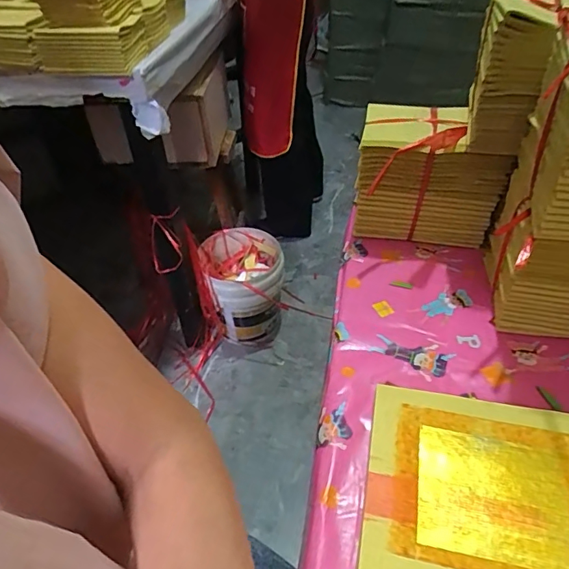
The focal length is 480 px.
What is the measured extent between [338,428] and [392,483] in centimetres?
7.5

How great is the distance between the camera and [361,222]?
59.8 cm

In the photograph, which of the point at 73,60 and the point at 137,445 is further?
the point at 73,60

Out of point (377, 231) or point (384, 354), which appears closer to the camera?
point (384, 354)

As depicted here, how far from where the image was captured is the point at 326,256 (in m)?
1.731

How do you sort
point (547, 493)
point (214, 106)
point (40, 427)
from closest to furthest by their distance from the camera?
point (40, 427) < point (547, 493) < point (214, 106)

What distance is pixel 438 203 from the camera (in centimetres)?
55.9

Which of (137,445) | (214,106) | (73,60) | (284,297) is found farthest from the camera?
(284,297)

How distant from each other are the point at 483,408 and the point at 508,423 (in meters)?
0.022

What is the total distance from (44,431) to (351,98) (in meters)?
2.652

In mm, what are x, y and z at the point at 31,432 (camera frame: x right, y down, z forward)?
(-118, 69, 222)

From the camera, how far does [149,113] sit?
94.2 centimetres

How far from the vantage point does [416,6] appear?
70.14 inches

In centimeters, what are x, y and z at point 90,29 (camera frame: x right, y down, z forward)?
(-34.1, -44.9, 83.9)

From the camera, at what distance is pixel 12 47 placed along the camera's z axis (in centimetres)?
89.1

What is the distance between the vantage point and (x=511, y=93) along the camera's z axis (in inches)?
17.57

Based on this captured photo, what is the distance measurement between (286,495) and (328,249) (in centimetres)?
90.7

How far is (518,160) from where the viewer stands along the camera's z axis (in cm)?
47.8

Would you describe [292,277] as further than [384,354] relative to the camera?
Yes

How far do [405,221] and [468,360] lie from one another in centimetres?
19.3

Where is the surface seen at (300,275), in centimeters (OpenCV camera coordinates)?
(5.5, -3.2, 164.2)

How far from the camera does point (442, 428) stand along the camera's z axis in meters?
0.395

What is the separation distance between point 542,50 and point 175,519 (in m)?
0.447
